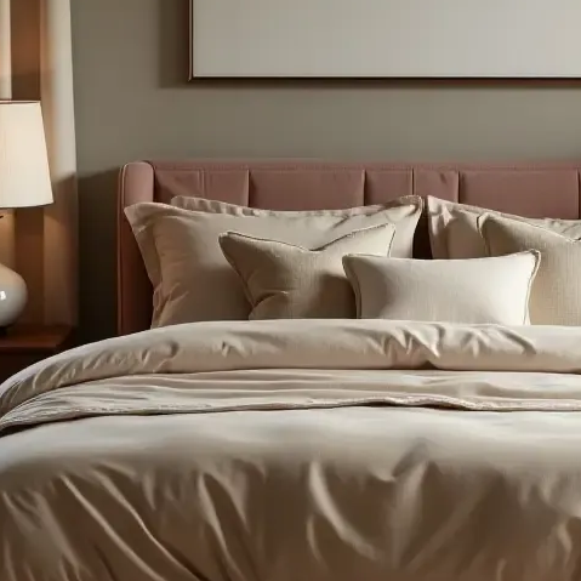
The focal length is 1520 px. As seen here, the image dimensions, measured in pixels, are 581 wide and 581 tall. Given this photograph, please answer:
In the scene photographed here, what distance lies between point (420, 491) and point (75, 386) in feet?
3.16

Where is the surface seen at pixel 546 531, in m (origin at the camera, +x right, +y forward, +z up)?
(0.48, 2.87, -0.46)

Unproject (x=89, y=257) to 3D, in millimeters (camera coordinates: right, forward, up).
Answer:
(-638, 4891, 106)

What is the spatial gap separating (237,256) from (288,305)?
0.78ft

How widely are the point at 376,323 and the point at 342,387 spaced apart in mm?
340

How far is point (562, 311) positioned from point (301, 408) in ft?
3.76

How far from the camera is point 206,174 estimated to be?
15.4 feet

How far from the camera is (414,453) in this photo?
9.71ft

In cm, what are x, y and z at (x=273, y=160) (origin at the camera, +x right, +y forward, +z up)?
(-5, 479, 41)

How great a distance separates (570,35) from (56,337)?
71.8 inches

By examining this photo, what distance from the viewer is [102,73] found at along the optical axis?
15.8ft

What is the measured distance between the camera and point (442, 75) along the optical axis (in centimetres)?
472

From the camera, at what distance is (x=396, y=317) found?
3.95m

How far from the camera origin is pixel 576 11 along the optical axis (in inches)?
184

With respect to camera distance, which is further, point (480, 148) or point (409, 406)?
point (480, 148)

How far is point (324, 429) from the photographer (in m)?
3.06

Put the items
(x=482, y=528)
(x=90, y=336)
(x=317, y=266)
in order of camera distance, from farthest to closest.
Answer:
(x=90, y=336) > (x=317, y=266) > (x=482, y=528)

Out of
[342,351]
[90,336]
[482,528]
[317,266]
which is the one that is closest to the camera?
[482,528]

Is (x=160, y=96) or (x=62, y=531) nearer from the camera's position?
(x=62, y=531)

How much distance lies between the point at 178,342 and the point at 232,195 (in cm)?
119

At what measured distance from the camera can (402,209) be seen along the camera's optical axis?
4497mm

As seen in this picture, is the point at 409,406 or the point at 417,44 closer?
the point at 409,406

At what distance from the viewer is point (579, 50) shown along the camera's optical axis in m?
4.68
